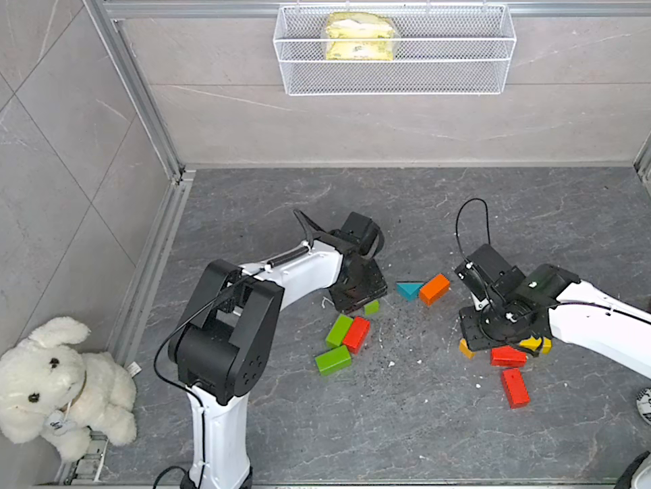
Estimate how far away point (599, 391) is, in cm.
88.3
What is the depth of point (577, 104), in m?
1.132
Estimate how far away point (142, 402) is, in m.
0.869
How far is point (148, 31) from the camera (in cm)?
99.3
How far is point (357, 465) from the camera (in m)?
0.804
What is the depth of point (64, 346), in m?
0.762
